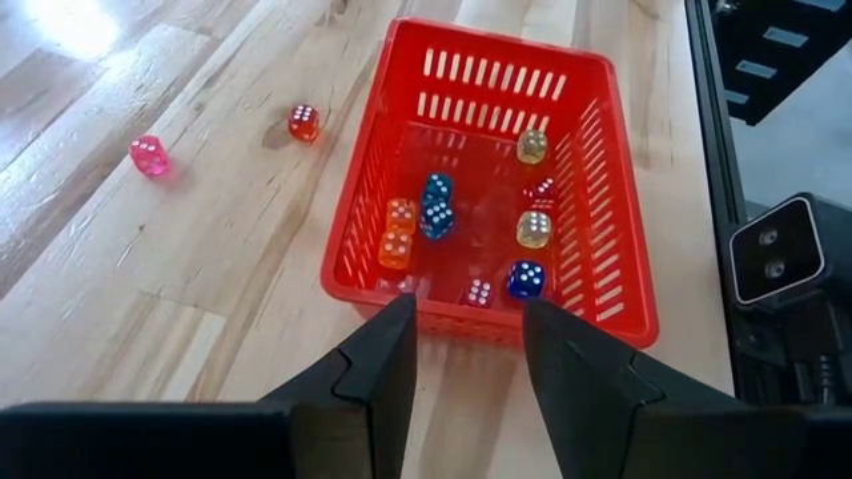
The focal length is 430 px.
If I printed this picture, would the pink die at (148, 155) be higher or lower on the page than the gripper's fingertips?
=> higher
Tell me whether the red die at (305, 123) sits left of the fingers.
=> yep
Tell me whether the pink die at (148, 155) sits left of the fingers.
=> yep
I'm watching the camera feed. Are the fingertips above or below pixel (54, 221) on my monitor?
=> below
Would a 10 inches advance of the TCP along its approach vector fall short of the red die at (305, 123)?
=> nope
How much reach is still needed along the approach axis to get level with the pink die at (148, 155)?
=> around 11.2 centimeters
